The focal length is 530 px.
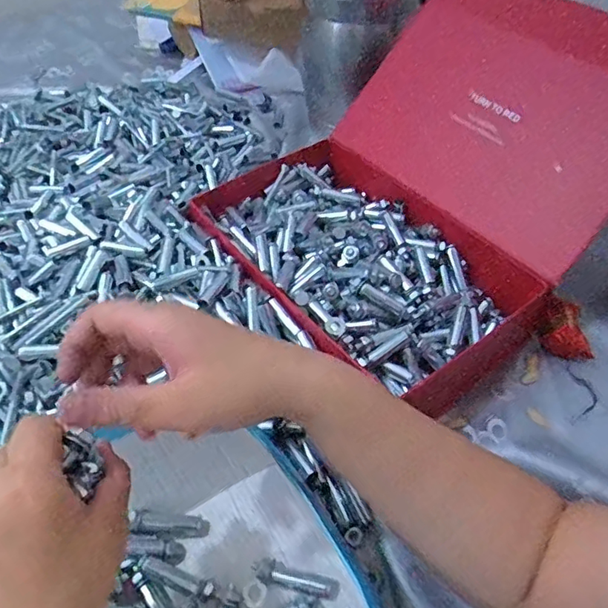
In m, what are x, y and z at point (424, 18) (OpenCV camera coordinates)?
(0.132, -0.313, 0.554)

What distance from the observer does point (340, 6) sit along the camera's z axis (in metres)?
0.593

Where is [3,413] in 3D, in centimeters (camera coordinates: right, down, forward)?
(-21.8, 7.9, 40.9)

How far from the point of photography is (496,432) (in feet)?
1.340

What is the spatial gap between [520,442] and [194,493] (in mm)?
250

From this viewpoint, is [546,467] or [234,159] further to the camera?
[234,159]

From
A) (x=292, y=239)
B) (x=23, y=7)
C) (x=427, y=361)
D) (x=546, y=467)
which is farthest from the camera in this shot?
(x=23, y=7)

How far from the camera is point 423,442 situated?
0.292 meters

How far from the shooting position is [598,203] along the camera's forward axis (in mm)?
476

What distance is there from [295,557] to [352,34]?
557 mm

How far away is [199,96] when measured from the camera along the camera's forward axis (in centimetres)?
76.0

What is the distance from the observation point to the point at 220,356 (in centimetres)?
26.1

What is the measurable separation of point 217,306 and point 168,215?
143 millimetres

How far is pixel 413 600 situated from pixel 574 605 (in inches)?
4.19

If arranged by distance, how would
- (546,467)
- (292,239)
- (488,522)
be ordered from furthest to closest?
(292,239)
(546,467)
(488,522)

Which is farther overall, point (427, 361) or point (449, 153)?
point (449, 153)

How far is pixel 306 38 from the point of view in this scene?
0.642m

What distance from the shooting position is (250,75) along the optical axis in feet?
2.622

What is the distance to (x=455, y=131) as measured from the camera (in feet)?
1.658

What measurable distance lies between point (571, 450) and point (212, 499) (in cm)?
28.2

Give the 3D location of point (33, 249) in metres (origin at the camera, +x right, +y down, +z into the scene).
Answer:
(-0.251, -0.052, 0.517)

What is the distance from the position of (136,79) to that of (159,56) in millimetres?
84

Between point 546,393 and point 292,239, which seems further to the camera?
point 292,239
